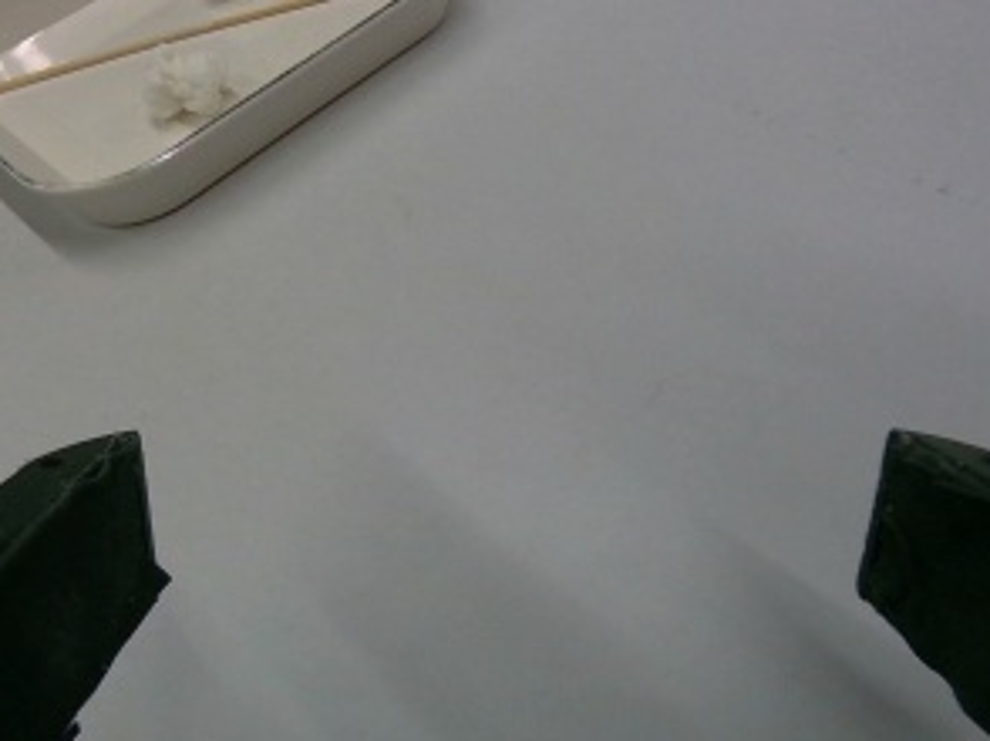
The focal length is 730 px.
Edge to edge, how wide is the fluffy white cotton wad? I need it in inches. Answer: 0.8
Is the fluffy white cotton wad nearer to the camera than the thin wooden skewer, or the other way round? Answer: fluffy white cotton wad
